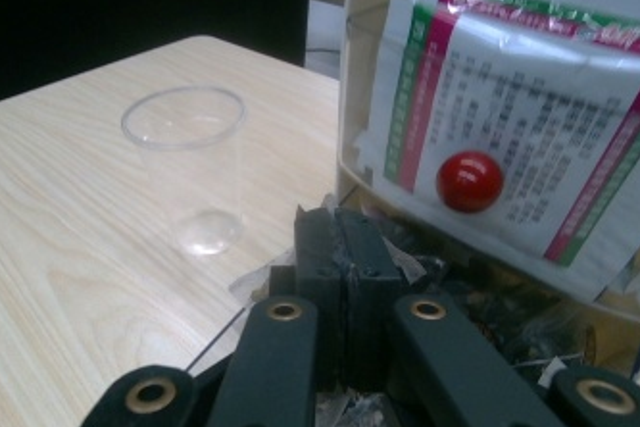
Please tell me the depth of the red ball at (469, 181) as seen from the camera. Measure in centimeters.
Approx. 11 cm.
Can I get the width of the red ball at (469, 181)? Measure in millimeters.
Approx. 17 mm.
